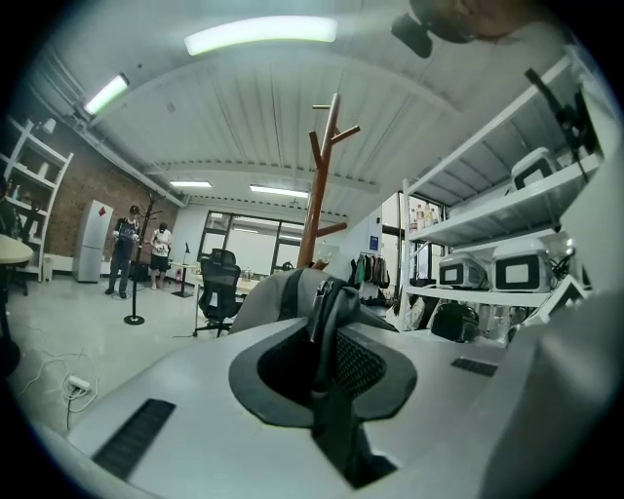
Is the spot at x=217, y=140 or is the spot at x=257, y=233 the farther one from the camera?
spot at x=257, y=233
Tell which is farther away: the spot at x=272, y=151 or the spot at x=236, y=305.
spot at x=272, y=151
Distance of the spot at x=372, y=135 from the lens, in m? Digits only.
1.63
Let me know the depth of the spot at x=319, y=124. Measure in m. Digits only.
1.59
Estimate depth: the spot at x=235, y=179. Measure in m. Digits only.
3.07
